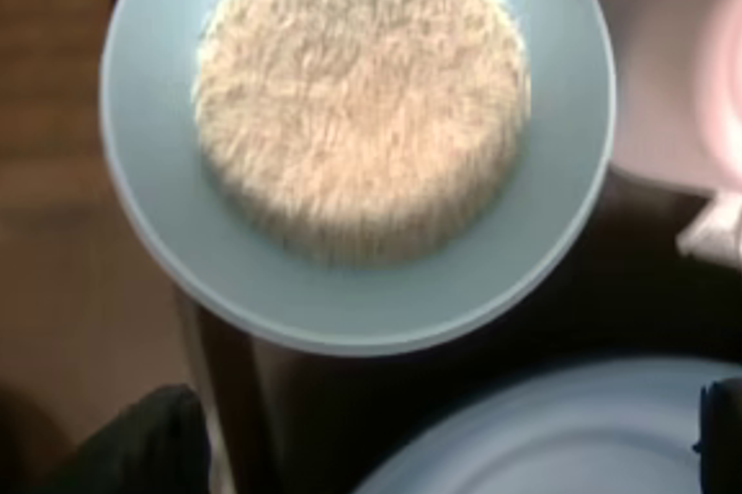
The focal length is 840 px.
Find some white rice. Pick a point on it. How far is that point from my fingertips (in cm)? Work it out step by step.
Where the fingertips would meet: pixel (445, 423), depth ≈ 9.5 cm
White rice: pixel (359, 57), depth ≈ 22.9 cm
Ahead = object depth − fingertip depth = 22.9 − 9.5 = 13.4 cm
Right of the fingertips ≈ -2.5 cm
Down from the fingertips ≈ -5.3 cm
Total distance = √(ahead² + right² + down²) = √(13.4² + (-2.5)² + (-5.3)²) = 14.6 cm
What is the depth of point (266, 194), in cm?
23.1
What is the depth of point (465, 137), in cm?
23.7
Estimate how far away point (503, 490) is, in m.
0.260
